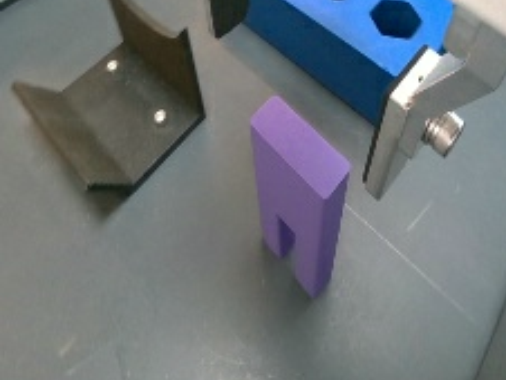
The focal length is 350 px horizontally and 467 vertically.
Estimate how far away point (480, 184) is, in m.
0.277
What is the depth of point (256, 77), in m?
0.337
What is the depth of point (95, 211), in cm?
27.4
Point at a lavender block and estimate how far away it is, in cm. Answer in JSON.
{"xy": [301, 182], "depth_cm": 16.7}
